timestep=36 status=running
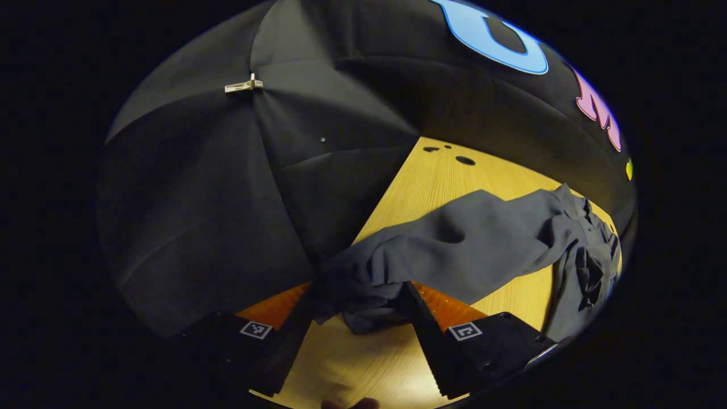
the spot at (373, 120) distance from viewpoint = 18.5 in.
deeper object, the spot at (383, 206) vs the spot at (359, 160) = The spot at (359, 160).
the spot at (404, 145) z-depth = 21.0 in.
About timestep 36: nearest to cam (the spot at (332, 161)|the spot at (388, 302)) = The spot at (388, 302).
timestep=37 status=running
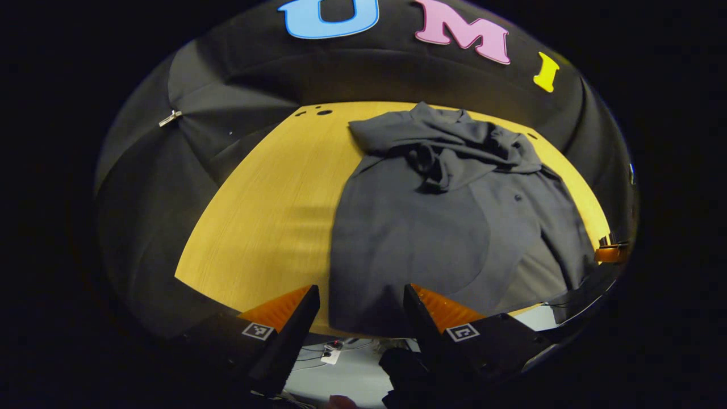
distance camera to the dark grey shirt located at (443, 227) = 8.1 in.
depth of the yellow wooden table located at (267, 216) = 9.4 in.
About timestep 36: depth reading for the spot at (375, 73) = 14.2 in.
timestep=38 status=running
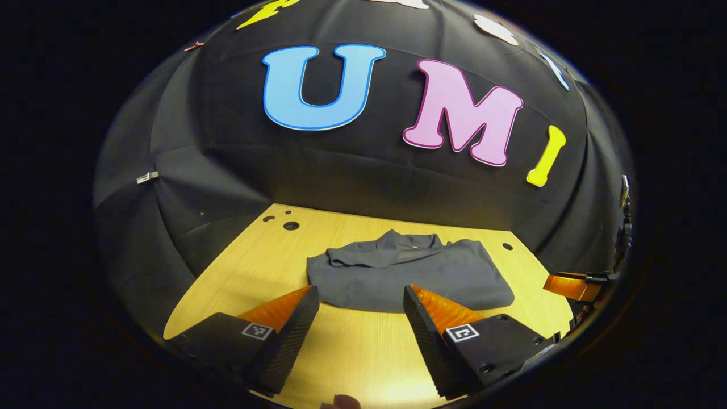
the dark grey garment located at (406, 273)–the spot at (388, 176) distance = 12.2 in.
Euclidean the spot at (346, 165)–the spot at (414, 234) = 12.9 in.
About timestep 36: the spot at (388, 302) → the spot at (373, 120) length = 19.8 in.
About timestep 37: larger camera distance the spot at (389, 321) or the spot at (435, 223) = The spot at (435, 223).
